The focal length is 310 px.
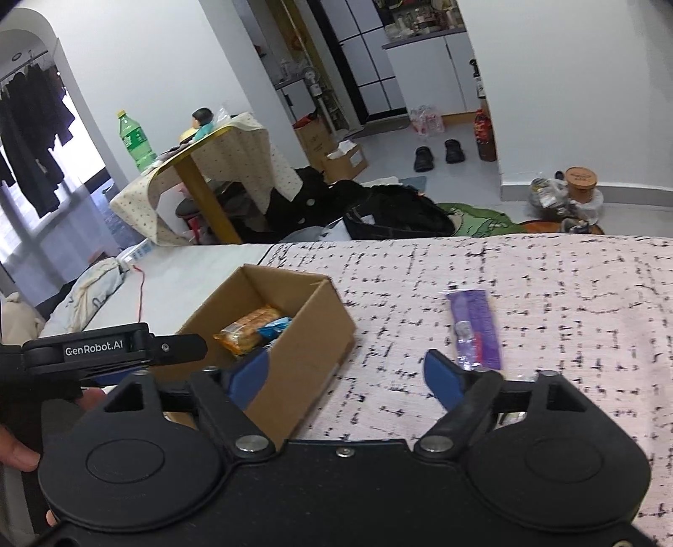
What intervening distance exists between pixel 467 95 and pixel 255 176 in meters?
1.76

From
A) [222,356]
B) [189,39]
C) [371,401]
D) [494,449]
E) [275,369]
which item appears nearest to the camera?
[494,449]

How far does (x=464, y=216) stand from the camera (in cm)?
123.3

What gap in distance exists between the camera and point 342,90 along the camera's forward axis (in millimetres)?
2806

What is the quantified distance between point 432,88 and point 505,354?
2.40m

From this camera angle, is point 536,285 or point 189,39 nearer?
point 536,285

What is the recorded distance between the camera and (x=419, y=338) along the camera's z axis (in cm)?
32.8

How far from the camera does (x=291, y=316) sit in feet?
1.32

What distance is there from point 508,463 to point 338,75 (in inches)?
132.76

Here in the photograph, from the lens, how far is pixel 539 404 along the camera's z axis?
6.5 cm

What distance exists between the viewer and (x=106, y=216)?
7.237 feet

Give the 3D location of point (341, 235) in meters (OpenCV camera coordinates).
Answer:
(-0.013, -0.155, 1.166)

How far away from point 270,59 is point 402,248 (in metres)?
2.96

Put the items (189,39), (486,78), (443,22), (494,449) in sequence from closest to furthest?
1. (494,449)
2. (486,78)
3. (189,39)
4. (443,22)

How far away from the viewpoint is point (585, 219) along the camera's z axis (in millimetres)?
910

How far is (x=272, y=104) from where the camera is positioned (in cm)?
157.2

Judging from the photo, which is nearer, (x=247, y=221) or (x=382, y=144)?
(x=247, y=221)

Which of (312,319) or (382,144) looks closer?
(312,319)

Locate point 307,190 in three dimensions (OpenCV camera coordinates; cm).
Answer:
(-18.3, -41.9, 146.9)

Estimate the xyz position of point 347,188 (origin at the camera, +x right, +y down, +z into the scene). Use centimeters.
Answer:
(1.0, -44.7, 153.4)

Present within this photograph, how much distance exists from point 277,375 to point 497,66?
1.21m

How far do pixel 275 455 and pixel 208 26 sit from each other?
186.8 centimetres

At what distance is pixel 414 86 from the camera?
2.10 metres
